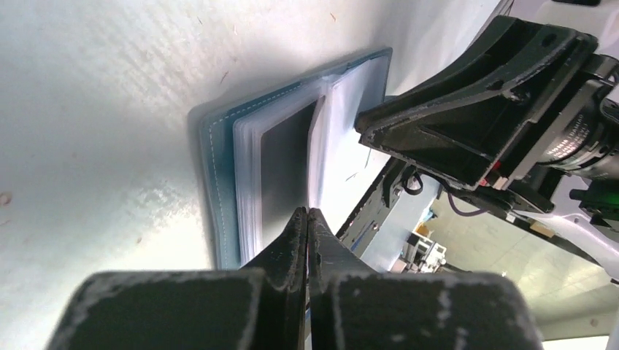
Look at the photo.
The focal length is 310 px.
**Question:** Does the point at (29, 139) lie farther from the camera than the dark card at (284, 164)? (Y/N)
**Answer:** N.

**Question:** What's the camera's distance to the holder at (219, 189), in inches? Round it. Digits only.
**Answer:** 6

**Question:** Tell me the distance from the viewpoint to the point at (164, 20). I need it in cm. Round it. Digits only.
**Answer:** 9

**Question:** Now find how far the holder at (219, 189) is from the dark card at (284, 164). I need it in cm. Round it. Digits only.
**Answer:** 4

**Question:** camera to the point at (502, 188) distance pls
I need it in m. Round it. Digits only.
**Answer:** 0.21

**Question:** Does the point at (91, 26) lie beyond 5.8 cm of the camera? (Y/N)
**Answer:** Y.

